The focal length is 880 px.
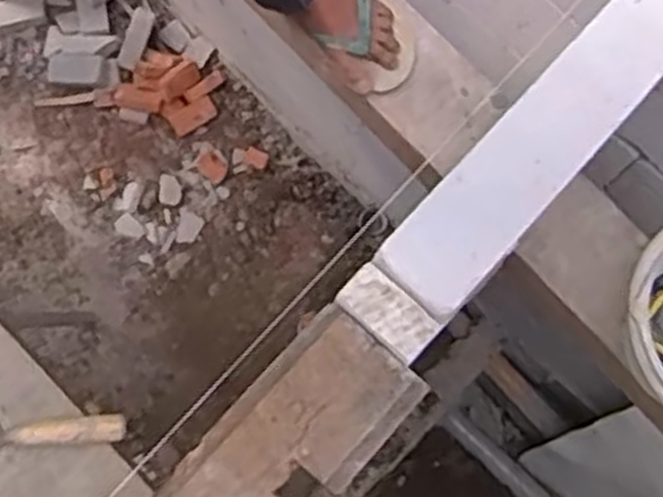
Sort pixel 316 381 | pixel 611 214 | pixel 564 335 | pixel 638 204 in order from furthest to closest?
pixel 564 335 > pixel 638 204 > pixel 611 214 > pixel 316 381

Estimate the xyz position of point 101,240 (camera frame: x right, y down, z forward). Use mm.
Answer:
(-743, -27, 2826)

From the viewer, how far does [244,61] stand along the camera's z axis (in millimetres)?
2752

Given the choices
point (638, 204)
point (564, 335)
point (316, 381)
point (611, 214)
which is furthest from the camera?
point (564, 335)

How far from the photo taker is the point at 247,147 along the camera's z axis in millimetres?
2904

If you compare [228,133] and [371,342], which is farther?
[228,133]

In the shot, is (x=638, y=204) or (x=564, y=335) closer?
(x=638, y=204)

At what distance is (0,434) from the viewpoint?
3.379 ft

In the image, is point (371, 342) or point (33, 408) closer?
point (371, 342)

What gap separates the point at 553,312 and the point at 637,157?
121.8cm

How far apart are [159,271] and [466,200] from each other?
208.0 cm

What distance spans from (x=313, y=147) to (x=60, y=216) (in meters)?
0.856

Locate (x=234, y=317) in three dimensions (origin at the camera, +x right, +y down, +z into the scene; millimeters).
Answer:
(-314, 219, 2841)

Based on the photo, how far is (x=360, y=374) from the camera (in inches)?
34.20

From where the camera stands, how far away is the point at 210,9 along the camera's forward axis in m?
2.696

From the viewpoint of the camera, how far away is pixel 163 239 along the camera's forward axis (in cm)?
287.1

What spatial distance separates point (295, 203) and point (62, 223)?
75.4cm

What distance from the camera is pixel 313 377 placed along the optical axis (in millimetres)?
866

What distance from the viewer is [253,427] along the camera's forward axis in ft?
2.803

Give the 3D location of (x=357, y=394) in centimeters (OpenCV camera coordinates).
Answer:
(2.5, 14.1, 86.6)

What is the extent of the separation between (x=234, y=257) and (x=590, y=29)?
2.034 metres

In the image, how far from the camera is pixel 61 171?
284.8 centimetres

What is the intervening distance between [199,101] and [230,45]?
0.802 feet
